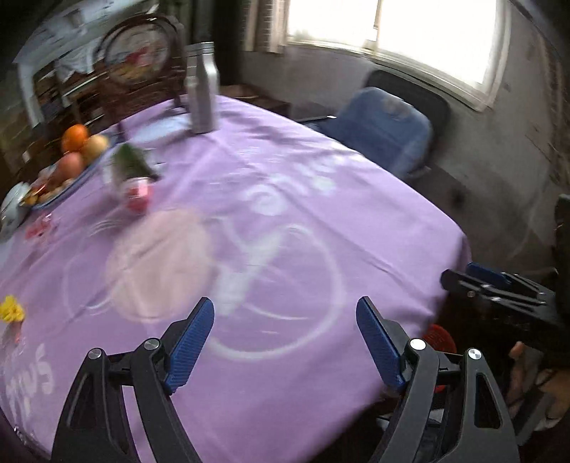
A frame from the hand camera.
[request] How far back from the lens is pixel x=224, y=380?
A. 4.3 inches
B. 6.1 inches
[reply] B
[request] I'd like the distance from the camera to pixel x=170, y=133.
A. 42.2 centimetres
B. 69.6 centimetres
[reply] A
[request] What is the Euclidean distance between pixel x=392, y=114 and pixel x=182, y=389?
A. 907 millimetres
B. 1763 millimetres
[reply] A
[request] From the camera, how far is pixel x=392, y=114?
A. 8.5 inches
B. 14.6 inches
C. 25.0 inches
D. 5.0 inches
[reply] C
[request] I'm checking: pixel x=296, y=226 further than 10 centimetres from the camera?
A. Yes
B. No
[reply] A
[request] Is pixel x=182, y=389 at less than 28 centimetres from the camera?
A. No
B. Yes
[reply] B
